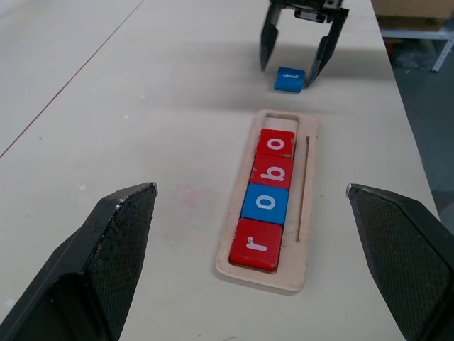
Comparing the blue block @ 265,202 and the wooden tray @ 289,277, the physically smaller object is the blue block.
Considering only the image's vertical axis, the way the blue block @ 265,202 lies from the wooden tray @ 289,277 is up.
